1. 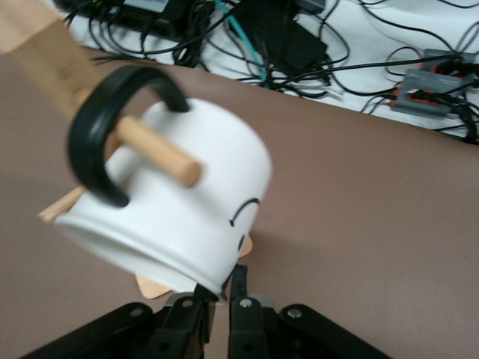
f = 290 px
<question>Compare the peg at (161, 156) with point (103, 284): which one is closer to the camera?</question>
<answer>peg at (161, 156)</answer>
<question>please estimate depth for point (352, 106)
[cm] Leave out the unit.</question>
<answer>51.4</answer>
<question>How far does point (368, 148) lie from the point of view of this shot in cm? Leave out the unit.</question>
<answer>47.5</answer>
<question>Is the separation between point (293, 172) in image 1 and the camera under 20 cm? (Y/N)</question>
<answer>N</answer>
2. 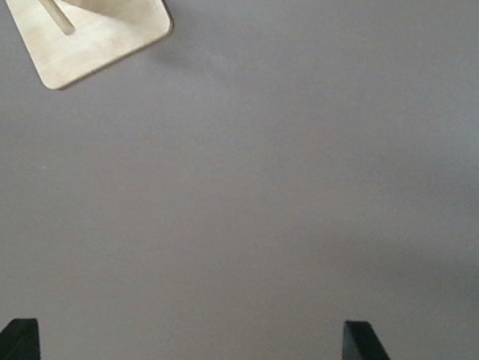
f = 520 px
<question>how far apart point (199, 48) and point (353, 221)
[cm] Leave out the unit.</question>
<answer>24.7</answer>
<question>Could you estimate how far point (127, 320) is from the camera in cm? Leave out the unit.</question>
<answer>60.2</answer>
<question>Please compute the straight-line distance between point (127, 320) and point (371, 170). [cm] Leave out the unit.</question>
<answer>32.5</answer>
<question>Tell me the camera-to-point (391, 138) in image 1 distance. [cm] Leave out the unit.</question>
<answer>48.3</answer>
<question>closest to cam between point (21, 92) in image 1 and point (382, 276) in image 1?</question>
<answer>point (382, 276) in image 1</answer>
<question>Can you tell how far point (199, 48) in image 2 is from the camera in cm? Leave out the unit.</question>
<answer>54.5</answer>
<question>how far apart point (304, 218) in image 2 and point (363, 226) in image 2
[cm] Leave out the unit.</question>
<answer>6.3</answer>
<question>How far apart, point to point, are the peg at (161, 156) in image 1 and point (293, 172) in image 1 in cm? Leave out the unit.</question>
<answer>36.4</answer>
